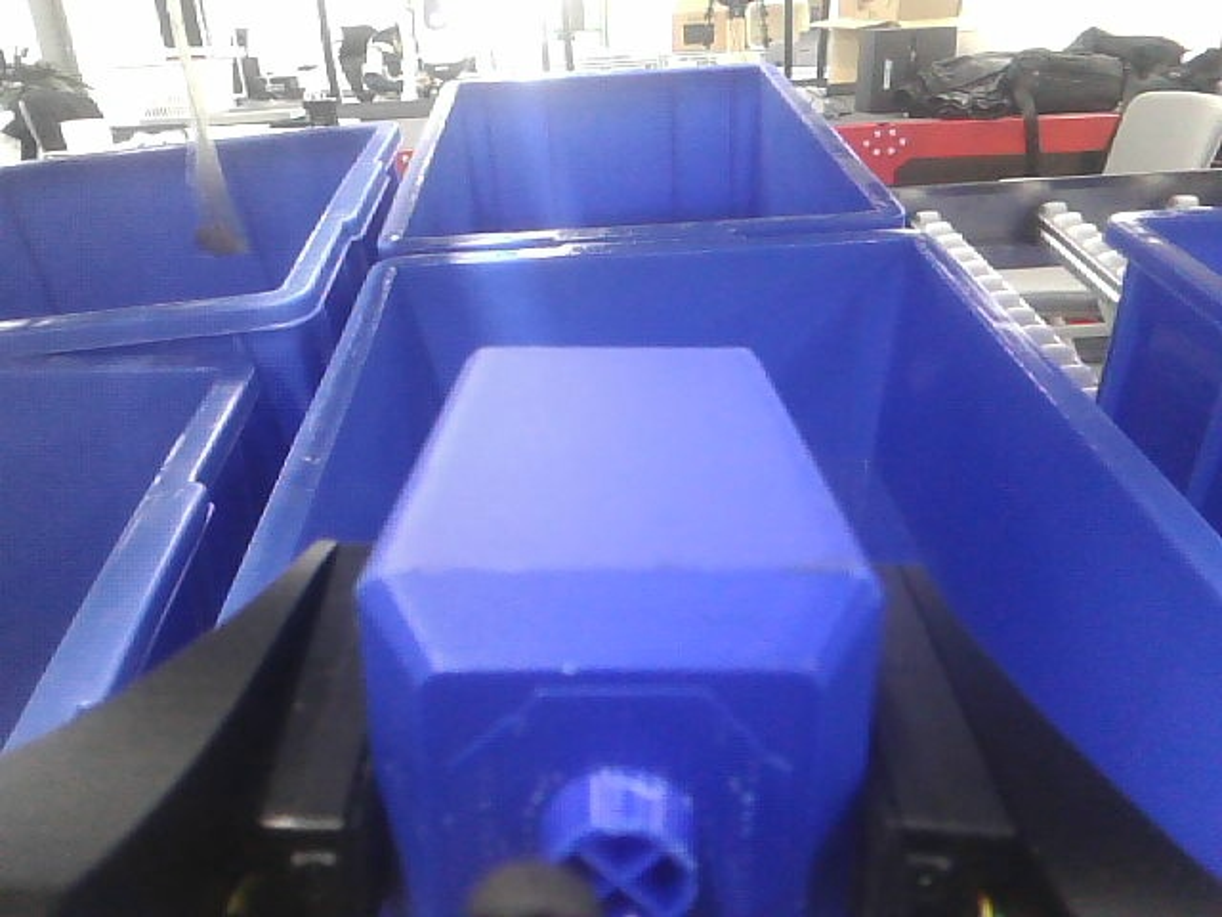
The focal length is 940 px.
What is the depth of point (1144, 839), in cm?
6.8
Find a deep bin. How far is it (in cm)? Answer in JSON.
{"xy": [969, 467], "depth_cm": 51.0}
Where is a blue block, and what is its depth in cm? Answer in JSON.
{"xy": [617, 581], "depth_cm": 7.5}
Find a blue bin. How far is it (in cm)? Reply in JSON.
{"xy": [646, 153], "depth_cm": 100.9}
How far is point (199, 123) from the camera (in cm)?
66.5
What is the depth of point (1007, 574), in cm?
46.7
